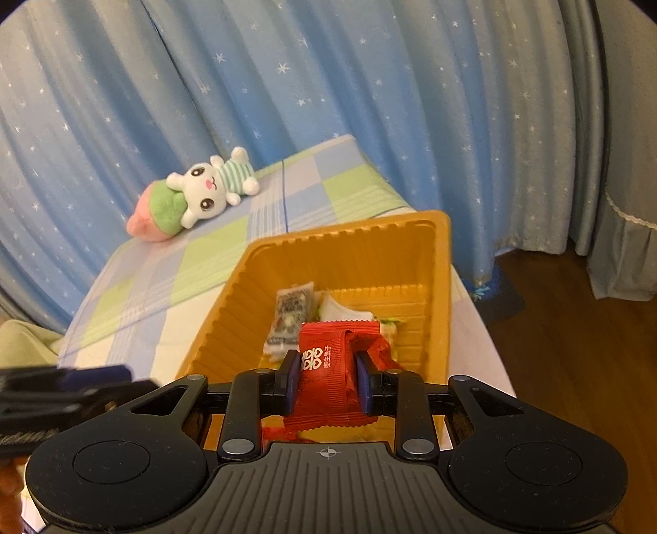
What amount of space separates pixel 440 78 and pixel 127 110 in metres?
0.86

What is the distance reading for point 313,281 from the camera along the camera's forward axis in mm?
332

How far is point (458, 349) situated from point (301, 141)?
687 mm

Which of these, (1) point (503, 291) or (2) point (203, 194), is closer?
(2) point (203, 194)

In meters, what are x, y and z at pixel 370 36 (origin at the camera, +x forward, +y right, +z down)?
(0.601, 0.115, -0.639)

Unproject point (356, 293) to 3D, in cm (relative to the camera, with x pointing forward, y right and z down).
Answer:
(31.6, 3.0, 0.9)

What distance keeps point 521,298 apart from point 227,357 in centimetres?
111.9

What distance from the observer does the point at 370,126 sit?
790 mm

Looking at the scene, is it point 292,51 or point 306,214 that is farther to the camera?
point 292,51

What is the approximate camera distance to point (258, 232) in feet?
1.61

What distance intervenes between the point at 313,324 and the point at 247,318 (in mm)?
169

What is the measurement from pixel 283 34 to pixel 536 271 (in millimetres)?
1214

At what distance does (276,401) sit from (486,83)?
1000 mm

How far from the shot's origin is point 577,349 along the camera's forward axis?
781 millimetres

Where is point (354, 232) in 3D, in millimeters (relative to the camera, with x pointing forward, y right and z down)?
(285, 26, -48)

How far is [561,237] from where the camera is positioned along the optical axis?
39.22 inches

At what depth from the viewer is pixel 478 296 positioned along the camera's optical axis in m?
1.10

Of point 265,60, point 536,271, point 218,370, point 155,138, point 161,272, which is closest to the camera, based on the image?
point 218,370

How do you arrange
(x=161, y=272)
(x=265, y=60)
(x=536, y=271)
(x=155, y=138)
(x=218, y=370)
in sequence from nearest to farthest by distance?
1. (x=218, y=370)
2. (x=161, y=272)
3. (x=265, y=60)
4. (x=155, y=138)
5. (x=536, y=271)

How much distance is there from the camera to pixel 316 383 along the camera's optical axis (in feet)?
0.42

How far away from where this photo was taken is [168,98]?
583 mm

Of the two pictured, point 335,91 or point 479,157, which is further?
point 479,157

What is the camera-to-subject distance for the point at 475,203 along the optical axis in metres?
0.86
